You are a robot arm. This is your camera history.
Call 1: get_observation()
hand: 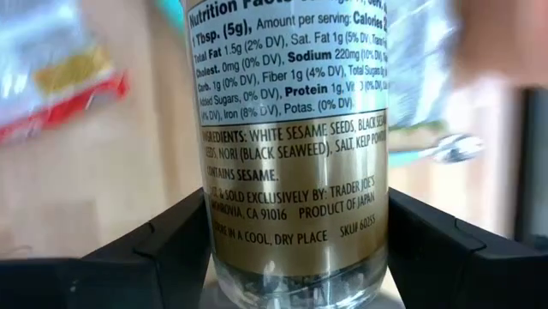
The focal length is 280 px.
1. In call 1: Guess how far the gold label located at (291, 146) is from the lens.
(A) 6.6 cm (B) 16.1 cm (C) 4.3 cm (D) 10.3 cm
A
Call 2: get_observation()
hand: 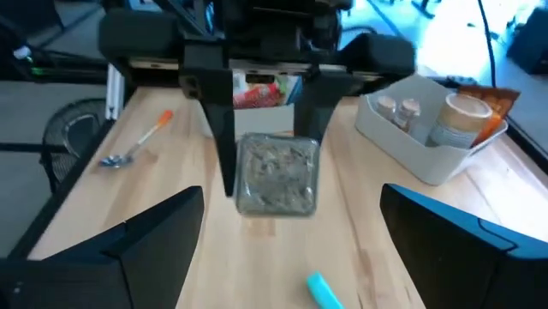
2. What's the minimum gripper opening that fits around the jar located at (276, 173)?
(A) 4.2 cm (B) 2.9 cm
A
